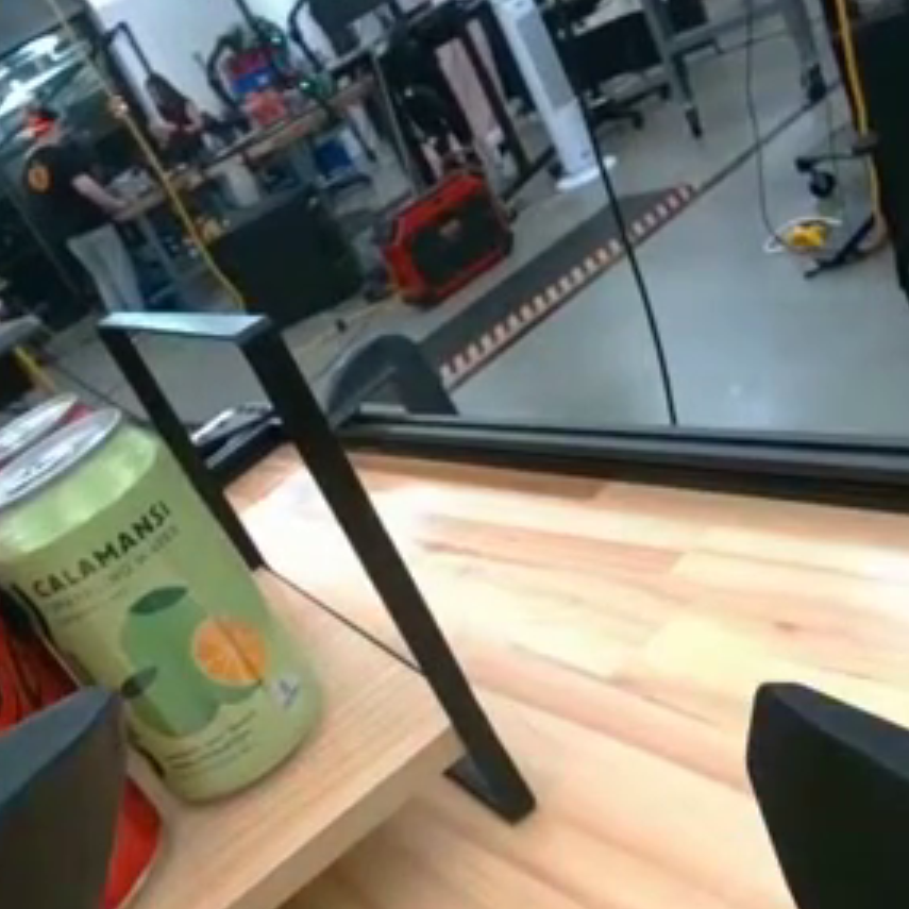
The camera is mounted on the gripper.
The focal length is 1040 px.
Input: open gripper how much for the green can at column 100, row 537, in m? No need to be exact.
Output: Around 0.06 meters, I'd say.
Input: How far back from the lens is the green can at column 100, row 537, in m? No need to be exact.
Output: About 0.30 meters.
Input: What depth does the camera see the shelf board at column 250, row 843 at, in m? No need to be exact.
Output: I'd say 0.31 meters.
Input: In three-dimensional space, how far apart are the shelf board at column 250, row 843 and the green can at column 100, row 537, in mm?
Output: Looks like 103 millimeters.
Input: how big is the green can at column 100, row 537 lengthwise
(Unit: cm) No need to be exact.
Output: I'd say 12 centimeters.
